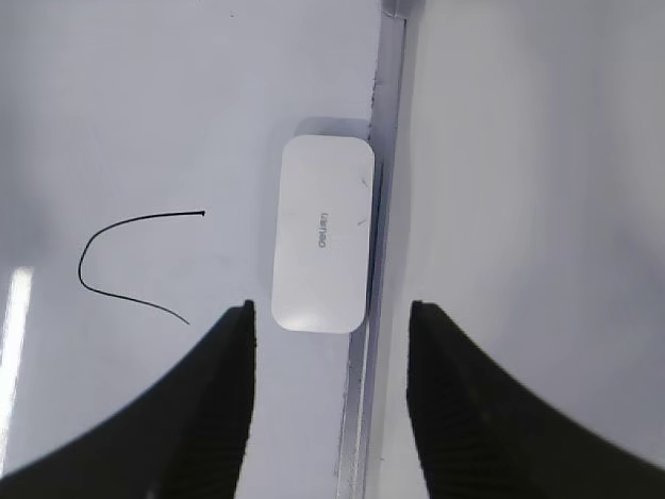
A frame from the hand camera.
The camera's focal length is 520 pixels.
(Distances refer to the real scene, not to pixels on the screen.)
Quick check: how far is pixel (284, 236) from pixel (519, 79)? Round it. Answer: About 8 inches, straight-line.
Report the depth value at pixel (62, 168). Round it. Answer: It's roughly 15 inches from the lens.
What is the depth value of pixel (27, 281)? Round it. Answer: It's roughly 15 inches from the lens.
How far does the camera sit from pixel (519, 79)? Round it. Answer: 15 inches or so.
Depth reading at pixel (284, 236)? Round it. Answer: Somewhere near 13 inches.
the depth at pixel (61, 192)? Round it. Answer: The depth is 15 inches.
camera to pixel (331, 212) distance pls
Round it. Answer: Close to 13 inches.
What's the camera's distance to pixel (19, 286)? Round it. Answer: 15 inches from the camera.
